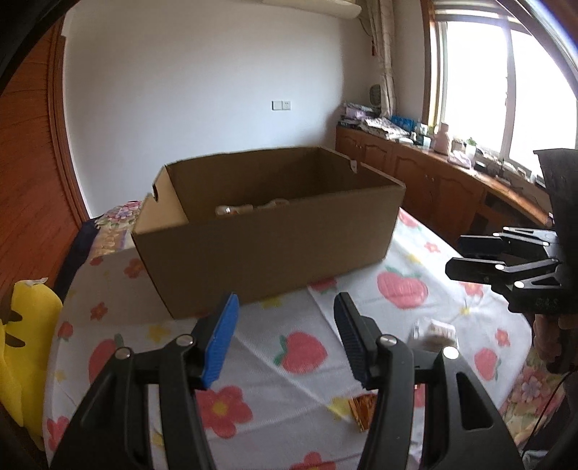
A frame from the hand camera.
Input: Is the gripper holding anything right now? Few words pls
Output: No, nothing between the fingers
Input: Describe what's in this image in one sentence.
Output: A black gripper reaches over a table with a flower and strawberry print cloth, with an open brown box and a couple of small packets on it, in a room with a window and a wooden counter.
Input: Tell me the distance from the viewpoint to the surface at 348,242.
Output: 0.257 m
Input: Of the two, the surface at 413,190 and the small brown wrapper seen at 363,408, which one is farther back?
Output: the surface at 413,190
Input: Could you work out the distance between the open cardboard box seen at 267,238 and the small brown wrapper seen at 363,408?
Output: 0.184 m
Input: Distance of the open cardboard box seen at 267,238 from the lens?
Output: 0.206 m
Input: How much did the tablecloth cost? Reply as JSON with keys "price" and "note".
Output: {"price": null, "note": "can't tell from the photo"}
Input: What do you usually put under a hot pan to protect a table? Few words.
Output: A trivet or heatproof mat
